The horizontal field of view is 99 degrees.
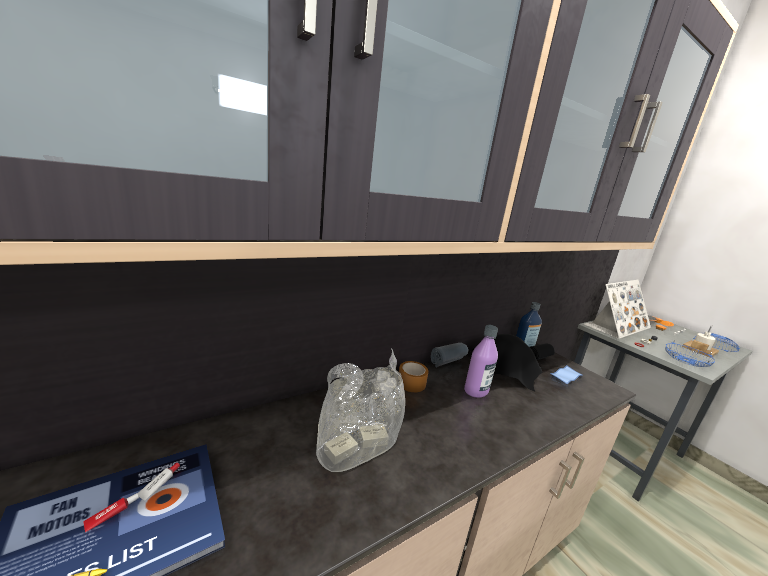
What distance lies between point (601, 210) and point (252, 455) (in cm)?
118.5

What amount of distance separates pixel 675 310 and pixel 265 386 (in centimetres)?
253.3

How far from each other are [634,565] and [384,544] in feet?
4.998

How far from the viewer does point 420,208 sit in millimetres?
626

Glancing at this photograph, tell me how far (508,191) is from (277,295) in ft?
2.082

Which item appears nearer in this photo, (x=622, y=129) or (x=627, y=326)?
(x=622, y=129)

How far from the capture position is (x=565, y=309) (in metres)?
1.772

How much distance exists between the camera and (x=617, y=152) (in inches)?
36.45

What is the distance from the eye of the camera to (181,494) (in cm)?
65.8

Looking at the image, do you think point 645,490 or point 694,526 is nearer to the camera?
point 694,526

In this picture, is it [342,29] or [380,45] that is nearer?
[342,29]

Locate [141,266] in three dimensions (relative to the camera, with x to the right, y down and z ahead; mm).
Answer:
(-519, -46, 696)

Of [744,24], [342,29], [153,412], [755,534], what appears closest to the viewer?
[342,29]

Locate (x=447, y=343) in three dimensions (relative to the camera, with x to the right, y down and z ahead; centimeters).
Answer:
(26.0, 22.7, 133.1)

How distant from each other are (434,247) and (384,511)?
57.2 centimetres

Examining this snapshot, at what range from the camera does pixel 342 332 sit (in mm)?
1033

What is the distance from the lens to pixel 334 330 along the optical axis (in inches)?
39.95

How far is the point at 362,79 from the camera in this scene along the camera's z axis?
49.0 centimetres

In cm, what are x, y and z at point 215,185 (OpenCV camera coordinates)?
(-22.5, -13.7, 43.5)

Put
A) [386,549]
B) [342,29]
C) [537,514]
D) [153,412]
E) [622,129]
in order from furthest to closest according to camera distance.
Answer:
[537,514]
[622,129]
[153,412]
[386,549]
[342,29]

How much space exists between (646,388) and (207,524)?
2.755 m

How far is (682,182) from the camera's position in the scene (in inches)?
80.40

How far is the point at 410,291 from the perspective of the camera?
1129 millimetres
